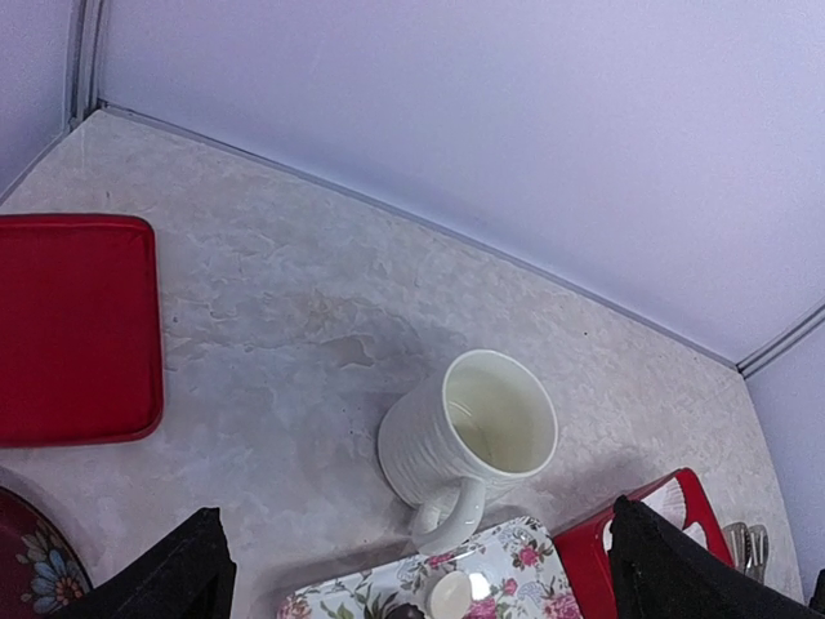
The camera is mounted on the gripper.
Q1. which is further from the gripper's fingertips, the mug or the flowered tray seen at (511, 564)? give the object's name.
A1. the flowered tray

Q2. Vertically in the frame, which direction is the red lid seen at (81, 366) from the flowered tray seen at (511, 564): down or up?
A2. up

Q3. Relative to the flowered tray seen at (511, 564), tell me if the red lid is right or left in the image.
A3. left

